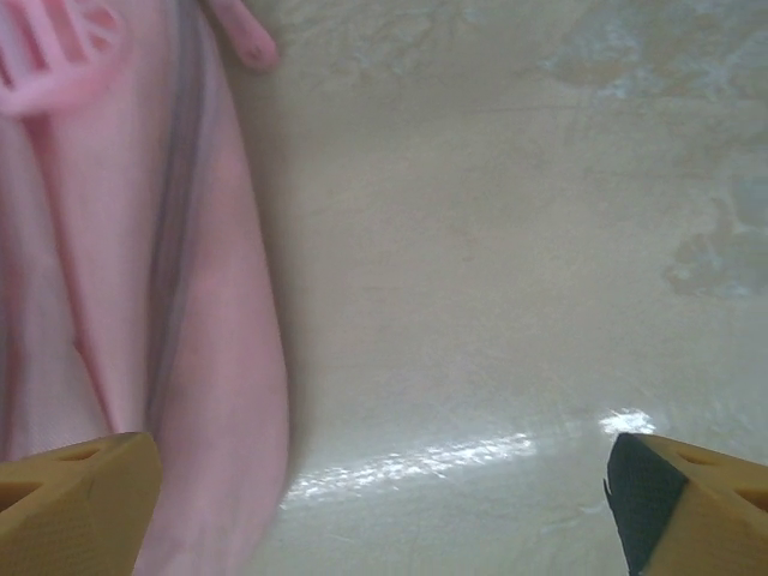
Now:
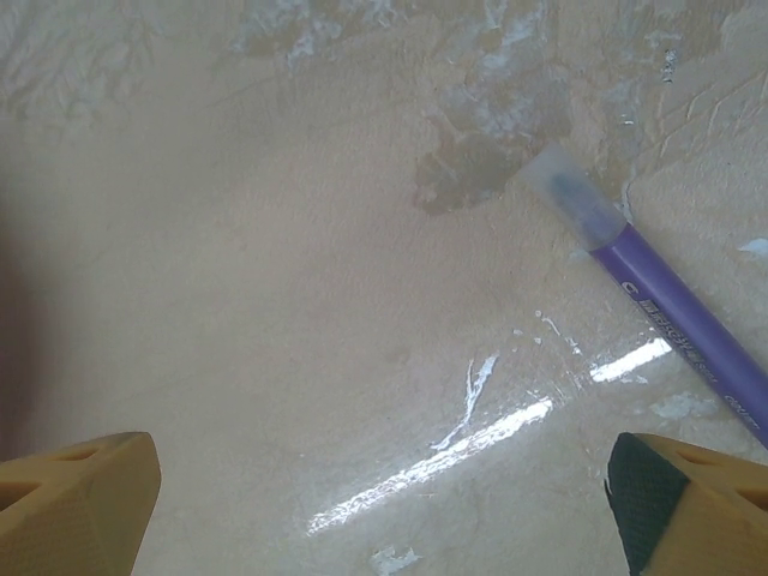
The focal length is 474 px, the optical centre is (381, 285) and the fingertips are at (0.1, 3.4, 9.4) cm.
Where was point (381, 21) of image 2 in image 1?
[707, 92]
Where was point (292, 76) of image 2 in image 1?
[592, 112]
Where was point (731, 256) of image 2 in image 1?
out of view
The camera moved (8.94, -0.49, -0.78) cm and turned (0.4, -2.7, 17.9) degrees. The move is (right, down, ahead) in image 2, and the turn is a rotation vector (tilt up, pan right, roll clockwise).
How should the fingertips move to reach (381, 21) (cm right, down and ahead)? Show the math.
In image 1: (707, 92)
Lens distortion: small
Corrected for the turn = (707, 92) rotated by (-0.4, 2.7, -17.9) degrees = (662, -7)
Shift in x = 662 - 381 = 281 px
Pixels from centre = 662 - 381 = 281 px
Depth = (focal length · move right - pixels from centre · move ahead) / shift = (474 · 8.94 - 281 · (-0.78)) / 281 = (4237.56 - (-219.18)) / 281 = 4456.74 / 281 = 15.9 cm
Right of the camera = (x - centre x) · depth / focal length = (381 - 381) · 15.9 / 474 = 0.0 cm
Down from the camera = (y - centre y) · depth / focal length = (21 - 285) · 15.9 / 474 = -8.9 cm
Offset = (right, down, depth) - fingertips = (0.0, -8.9, 15.9) - (0.1, 3.4, 9.4) = (-0.1, -12.3, 6.5) cm
Would closing now pinch that exact spot? no
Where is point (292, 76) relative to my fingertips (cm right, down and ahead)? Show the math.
In image 1: (592, 112)
Lens distortion: small
Corrected for the turn = (592, 112) rotated by (-0.4, 2.7, -17.9) degrees = (554, 52)
Shift in x = 554 - 292 = 262 px
Pixels from centre = 554 - 381 = 173 px
Depth = (focal length · move right - pixels from centre · move ahead) / shift = (474 · 8.94 - 173 · (-0.78)) / 262 = (4237.56 - (-134.94)) / 262 = 4372.5 / 262 = 16.7 cm
Right of the camera = (x - centre x) · depth / focal length = (292 - 381) · 16.7 / 474 = -3.1 cm
Down from the camera = (y - centre y) · depth / focal length = (76 - 285) · 16.7 / 474 = -7.4 cm
Offset = (right, down, depth) - fingertips = (-3.1, -7.4, 16.7) - (0.1, 3.4, 9.4) = (-3.2, -10.8, 7.3) cm
Would closing now pinch that exact spot? no
